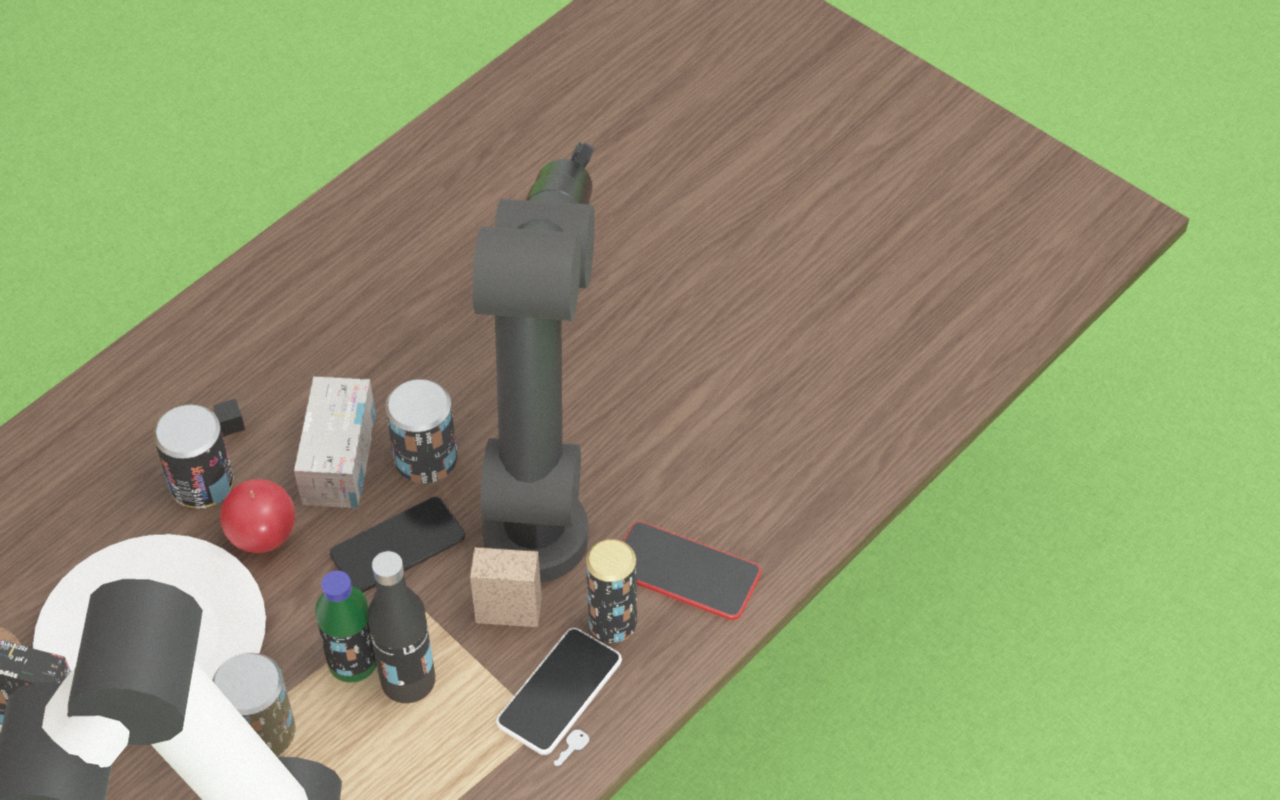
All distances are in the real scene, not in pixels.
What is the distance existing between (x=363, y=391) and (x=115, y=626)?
0.70 metres

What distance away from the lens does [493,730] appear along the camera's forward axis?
237.7 cm

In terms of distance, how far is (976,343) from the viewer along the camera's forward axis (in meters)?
2.69

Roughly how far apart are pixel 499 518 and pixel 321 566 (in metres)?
0.23

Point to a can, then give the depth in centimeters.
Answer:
(421, 431), 248.7 centimeters

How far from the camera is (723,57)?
2.99 meters

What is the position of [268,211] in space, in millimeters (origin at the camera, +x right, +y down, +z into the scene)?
(-668, -339, 3987)

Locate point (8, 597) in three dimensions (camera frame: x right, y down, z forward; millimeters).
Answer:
(-707, 221, 2483)

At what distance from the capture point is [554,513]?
2.40 m

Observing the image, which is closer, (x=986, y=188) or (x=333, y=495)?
(x=333, y=495)

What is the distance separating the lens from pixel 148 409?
2.64 m

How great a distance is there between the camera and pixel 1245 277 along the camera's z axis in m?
3.88

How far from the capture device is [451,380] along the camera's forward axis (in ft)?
8.74

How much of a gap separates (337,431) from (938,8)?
2.14 m

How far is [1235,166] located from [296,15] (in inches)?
70.72

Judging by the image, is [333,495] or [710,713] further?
[710,713]

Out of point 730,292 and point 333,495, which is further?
point 730,292

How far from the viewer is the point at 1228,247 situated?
12.852 feet
